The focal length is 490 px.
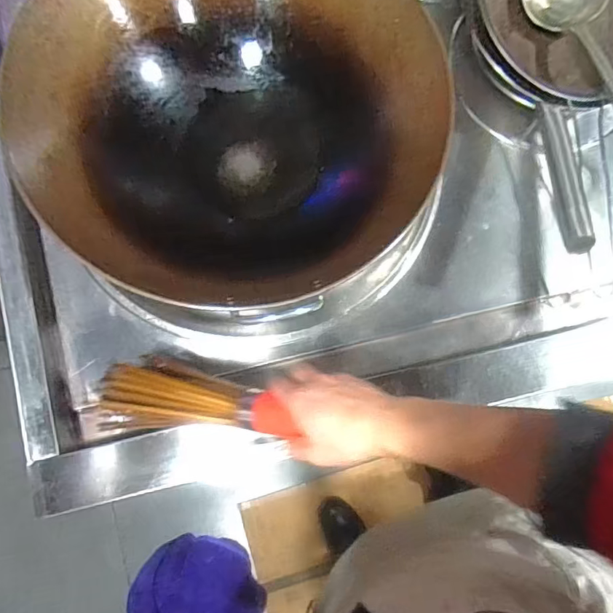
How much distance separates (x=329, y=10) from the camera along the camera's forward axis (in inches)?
27.52

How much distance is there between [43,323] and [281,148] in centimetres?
40.6

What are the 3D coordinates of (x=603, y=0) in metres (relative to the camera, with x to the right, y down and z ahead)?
(0.421, -0.419, 0.749)

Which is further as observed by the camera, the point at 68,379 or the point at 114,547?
the point at 114,547

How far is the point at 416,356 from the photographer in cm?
69.1

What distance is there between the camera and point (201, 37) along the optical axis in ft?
2.399

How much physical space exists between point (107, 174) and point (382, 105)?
1.173 feet

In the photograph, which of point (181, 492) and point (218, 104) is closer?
point (218, 104)

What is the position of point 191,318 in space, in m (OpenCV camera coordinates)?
(-0.150, 0.023, 0.663)

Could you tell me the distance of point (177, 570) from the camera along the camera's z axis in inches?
15.90

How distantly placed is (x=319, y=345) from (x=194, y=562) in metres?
0.343

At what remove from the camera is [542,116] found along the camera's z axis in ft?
2.212

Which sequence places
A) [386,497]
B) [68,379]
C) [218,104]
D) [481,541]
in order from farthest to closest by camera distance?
[386,497] → [218,104] → [68,379] → [481,541]

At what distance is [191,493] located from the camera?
1.321 m

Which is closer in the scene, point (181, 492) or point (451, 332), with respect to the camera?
point (451, 332)

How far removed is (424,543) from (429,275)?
1.205 feet

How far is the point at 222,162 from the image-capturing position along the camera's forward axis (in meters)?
0.741

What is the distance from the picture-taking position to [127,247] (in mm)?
625

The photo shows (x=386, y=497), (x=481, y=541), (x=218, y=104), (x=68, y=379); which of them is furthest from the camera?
(x=386, y=497)

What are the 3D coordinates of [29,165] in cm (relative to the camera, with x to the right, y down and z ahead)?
(-29.8, -14.4, 57.8)

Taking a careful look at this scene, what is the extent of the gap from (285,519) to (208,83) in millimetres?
1066

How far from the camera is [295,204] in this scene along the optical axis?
0.699 meters

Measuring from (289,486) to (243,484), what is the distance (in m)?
0.130
